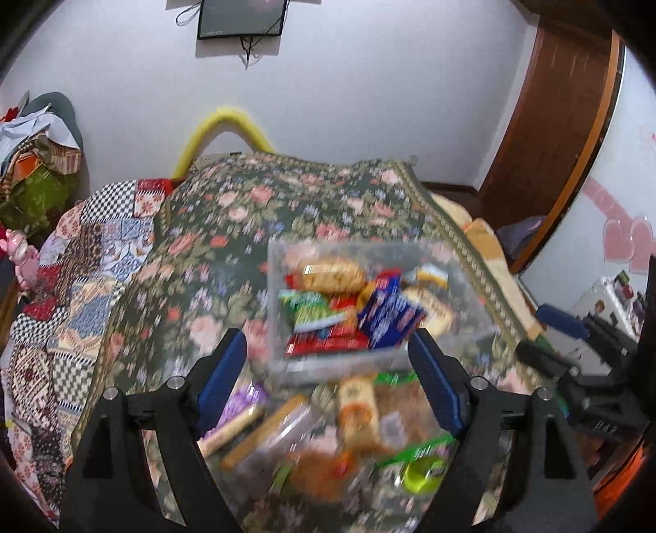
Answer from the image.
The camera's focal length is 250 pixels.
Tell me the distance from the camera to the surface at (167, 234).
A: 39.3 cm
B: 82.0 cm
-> A
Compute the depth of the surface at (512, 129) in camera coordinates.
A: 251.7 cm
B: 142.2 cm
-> B
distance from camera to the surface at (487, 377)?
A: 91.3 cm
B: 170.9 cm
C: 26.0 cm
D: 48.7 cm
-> C
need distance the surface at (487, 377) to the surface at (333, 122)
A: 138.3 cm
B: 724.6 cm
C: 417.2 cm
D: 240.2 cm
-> A
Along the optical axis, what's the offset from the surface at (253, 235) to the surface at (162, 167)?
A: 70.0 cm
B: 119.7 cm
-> A
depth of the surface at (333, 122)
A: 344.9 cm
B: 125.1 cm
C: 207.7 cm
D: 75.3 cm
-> B
